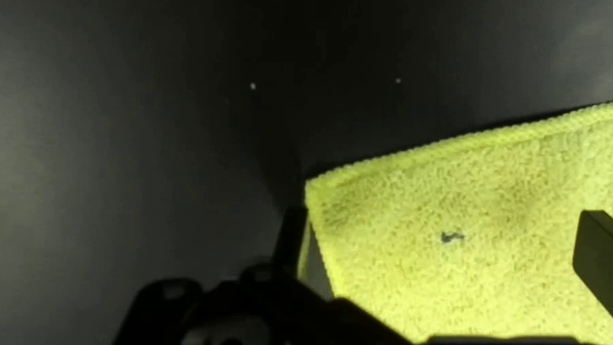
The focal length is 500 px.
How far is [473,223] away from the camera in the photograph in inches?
6.93

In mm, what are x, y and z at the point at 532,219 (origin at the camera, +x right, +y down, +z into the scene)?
(82, 17, 175)

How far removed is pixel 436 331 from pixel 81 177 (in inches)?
5.42

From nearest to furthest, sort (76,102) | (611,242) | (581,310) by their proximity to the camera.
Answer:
1. (611,242)
2. (76,102)
3. (581,310)

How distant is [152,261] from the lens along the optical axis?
0.586 feet

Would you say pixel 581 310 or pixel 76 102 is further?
pixel 581 310

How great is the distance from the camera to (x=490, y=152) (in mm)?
166

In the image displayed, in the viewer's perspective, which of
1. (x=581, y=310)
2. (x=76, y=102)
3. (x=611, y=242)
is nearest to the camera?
(x=611, y=242)

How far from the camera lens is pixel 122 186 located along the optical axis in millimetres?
168

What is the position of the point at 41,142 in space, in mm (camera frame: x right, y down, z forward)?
(-81, -9, 161)

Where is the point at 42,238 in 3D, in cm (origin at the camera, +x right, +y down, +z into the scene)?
(-8.7, 2.2, 17.4)

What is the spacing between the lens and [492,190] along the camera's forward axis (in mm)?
171

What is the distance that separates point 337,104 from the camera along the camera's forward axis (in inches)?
6.26

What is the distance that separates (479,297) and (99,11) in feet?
0.530

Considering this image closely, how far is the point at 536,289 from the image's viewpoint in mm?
185

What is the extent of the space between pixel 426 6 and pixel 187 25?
0.072 metres

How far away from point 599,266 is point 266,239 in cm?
10.6

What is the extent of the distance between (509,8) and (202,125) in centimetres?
10.3

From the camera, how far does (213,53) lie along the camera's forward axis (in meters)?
0.152

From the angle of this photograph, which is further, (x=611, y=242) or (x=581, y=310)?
(x=581, y=310)

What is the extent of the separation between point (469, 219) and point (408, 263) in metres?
0.027

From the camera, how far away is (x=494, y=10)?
14.9 cm

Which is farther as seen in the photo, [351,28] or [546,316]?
[546,316]
